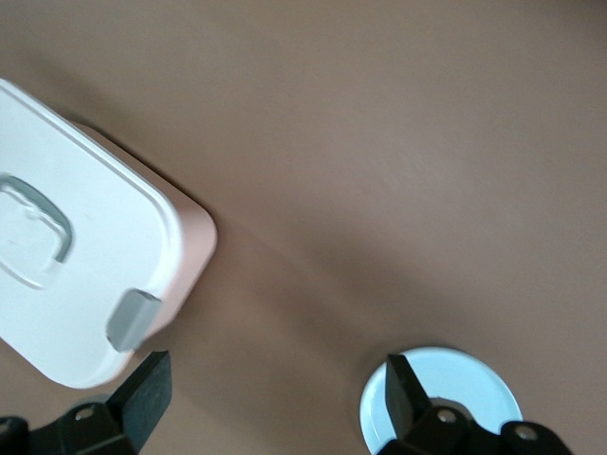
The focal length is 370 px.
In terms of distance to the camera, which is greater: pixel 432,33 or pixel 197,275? Pixel 197,275.
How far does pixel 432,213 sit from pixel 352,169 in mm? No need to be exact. 111 mm.
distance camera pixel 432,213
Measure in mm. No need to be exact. 436 mm.
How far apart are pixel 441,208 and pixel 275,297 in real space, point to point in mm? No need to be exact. 238 mm.
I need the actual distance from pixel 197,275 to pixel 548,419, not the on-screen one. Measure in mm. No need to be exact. 465 mm.
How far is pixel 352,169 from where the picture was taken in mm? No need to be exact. 453 mm.
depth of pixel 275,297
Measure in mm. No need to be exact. 488 mm.
